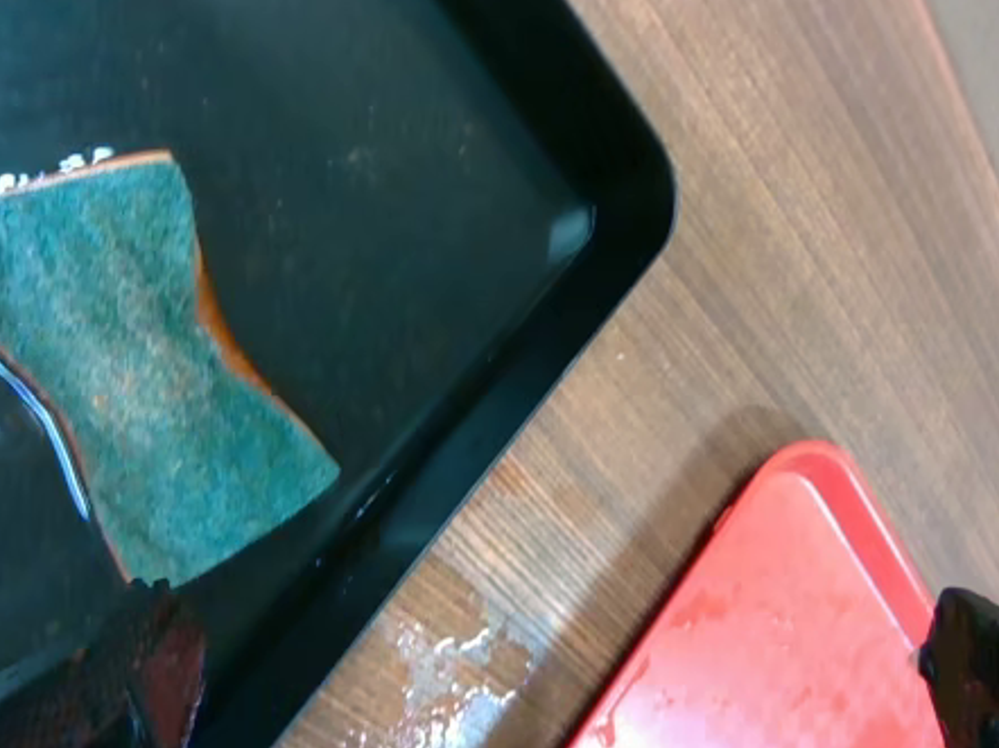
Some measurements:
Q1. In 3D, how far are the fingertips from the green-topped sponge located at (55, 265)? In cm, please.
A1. 12.6 centimeters

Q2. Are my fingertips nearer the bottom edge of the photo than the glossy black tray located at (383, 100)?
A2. yes

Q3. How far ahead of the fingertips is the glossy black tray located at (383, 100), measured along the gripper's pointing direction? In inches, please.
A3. 6.2 inches

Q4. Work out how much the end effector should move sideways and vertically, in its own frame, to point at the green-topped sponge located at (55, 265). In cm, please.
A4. left 10.1 centimeters and up 2.7 centimeters

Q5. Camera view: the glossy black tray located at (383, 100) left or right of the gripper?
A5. left

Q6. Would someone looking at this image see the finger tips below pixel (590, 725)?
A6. no

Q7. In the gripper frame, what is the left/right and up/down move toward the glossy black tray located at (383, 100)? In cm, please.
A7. left 5.2 centimeters and up 4.9 centimeters

